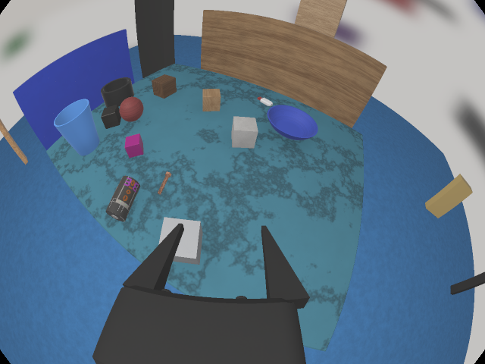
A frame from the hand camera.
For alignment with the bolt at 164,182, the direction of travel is left.
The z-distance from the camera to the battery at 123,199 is 22cm.
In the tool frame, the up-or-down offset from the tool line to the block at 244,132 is 3cm up.
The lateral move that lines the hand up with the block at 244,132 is 2cm right.
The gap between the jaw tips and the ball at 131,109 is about 33cm.
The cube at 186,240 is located 7cm from the end effector's fingertips.
